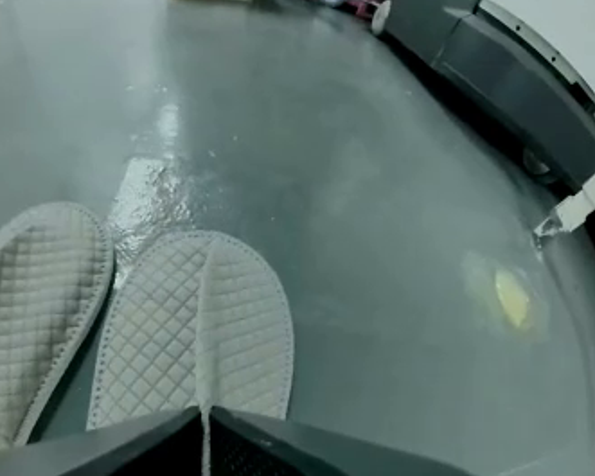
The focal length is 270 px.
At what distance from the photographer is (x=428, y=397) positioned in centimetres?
20.0

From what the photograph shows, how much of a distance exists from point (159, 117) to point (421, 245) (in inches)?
12.59

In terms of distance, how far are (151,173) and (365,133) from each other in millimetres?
299

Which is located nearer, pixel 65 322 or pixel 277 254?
pixel 65 322

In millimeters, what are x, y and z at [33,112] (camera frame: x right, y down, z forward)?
(-309, -176, 220)

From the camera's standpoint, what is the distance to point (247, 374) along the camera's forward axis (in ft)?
0.47

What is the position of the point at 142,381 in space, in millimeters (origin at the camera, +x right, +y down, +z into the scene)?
(-84, 82, 121)

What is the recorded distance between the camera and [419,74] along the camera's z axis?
705 mm

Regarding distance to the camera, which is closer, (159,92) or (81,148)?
(81,148)

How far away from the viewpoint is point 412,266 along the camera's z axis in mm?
272

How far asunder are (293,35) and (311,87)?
1.022 ft

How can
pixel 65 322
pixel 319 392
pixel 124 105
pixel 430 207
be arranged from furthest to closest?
1. pixel 430 207
2. pixel 124 105
3. pixel 319 392
4. pixel 65 322

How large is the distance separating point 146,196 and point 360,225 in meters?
0.20

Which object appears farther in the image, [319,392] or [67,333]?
[319,392]

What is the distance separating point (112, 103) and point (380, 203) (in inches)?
13.25

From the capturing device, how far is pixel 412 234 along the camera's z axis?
30.0cm

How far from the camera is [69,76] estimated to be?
0.925ft

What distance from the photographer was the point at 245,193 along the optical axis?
246mm

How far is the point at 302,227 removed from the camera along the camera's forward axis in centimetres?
24.7

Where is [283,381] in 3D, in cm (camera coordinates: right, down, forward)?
(-0.5, 8.8, 15.4)

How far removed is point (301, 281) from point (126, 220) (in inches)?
5.85

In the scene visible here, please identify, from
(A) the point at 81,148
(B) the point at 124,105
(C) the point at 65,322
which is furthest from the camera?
(B) the point at 124,105

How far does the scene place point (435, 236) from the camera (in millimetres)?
316
